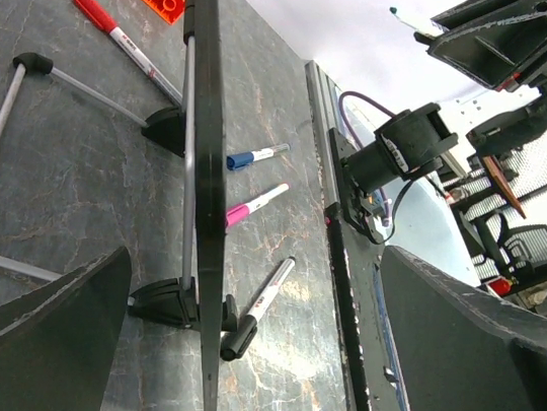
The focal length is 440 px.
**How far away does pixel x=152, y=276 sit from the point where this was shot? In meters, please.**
0.282 m

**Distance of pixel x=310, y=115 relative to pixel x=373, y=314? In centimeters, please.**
32.0 cm

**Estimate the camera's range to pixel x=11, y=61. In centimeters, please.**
27.5 cm

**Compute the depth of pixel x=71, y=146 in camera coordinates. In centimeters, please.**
28.0 cm

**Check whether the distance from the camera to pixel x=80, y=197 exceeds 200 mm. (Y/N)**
Y

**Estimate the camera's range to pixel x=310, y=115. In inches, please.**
26.6 in

